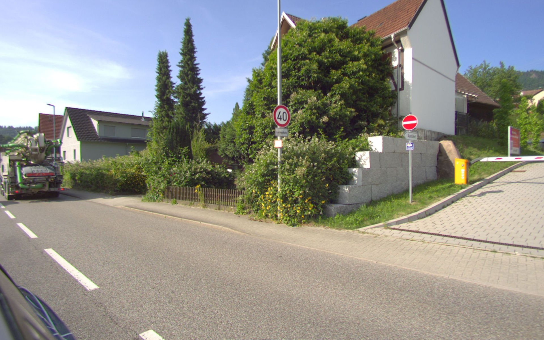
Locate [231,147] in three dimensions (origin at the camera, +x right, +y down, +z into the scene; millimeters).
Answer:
(-2150, -1228, 16857)

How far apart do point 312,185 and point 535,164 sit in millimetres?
12652

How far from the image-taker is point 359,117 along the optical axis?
40.4 feet

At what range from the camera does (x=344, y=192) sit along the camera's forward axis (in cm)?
793

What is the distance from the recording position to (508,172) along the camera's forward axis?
11646 mm

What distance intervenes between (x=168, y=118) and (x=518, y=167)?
97.1 feet

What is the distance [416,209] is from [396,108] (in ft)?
24.0

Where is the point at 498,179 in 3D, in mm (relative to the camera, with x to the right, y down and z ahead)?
(8583, 374, 10529)

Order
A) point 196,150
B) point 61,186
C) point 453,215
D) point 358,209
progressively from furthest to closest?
point 196,150, point 61,186, point 358,209, point 453,215

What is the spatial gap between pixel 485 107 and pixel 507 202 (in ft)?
77.7

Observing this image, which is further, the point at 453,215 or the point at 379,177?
the point at 379,177

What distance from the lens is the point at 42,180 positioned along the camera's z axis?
14.7 metres

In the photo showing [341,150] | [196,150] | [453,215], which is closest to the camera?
[453,215]

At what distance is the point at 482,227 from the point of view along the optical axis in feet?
19.6

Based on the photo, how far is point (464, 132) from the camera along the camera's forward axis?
17.5 meters

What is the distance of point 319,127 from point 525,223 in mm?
6465

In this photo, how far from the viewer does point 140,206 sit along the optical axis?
39.2 feet

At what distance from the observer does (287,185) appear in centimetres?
754

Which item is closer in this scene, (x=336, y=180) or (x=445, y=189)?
(x=336, y=180)

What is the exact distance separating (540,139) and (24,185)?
35922mm

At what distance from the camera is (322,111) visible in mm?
10972

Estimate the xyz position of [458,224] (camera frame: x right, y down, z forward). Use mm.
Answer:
(4281, 1213, 6342)

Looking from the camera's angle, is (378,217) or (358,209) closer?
(378,217)
